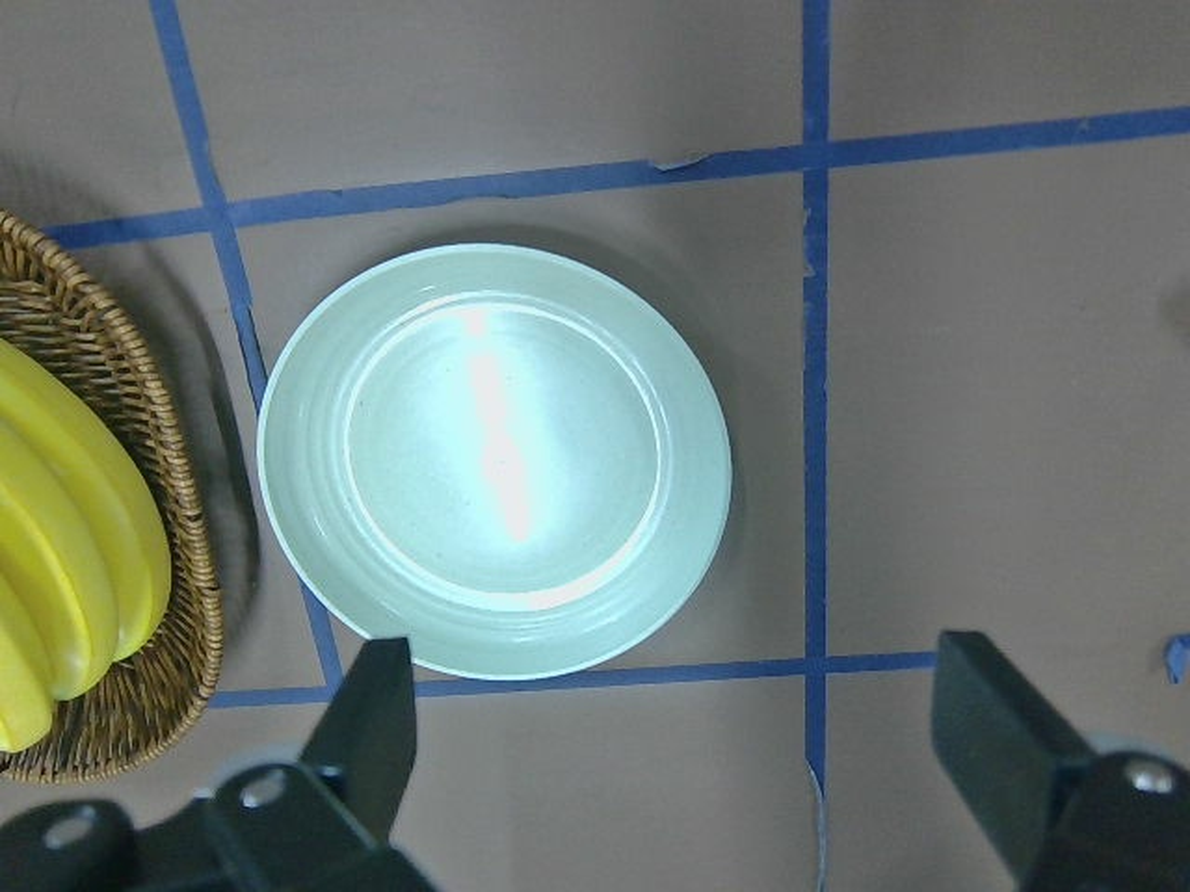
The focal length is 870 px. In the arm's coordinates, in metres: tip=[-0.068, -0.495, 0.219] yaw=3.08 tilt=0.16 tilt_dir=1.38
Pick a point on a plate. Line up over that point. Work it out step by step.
Plate: pixel (493, 456)
Going straight down, the gripper lands at: (658, 360)
Offset right in the picture ≈ -0.071 m
Offset up in the picture ≈ -0.045 m
Picture right, in the arm's axes = (cos(yaw), sin(yaw)) = (cos(3.08), sin(3.08)) = (-0.998, 0.062)
Picture up, in the arm's axes = (-sin(yaw), cos(yaw)) = (-0.062, -0.998)
Move = offset right · picture right + offset up · picture up = -0.071 · (-0.998, 0.062) + (-0.045) · (-0.062, -0.998) = (0.074, 0.041) m
New position = tip + move = (-0.068, -0.495) + (0.074, 0.041) = (0.006, -0.454) m
Length of the move = √(0.074² + 0.041²) = 0.085 m
Lined up before moving (within 0.02 m)? 0.085 ≥ 0.02, so no
